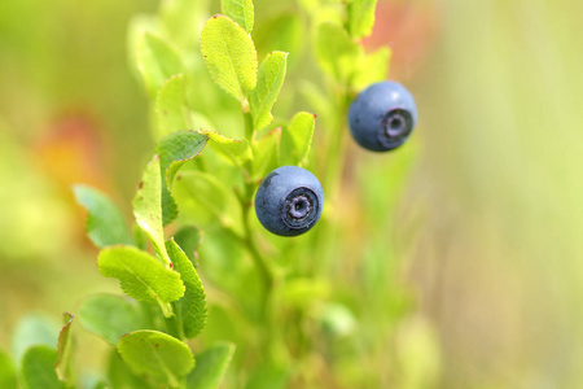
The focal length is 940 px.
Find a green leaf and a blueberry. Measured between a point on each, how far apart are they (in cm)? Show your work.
Green leaf: pixel (152, 206), depth ≈ 10.7 cm
Blueberry: pixel (289, 201), depth ≈ 10.9 cm
Gap in the image plane ≈ 1.6 cm
Depth gap = 10.9 - 10.7 = 0.2 cm
Straight-line distance = √(gap in the image plane² + depth gap²) = √(1.6² + 0.2²) = 1.6 cm
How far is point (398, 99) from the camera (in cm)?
12.4
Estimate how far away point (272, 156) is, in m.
0.12
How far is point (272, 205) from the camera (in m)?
0.11
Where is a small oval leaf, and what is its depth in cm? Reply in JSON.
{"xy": [140, 274], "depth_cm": 10.6}
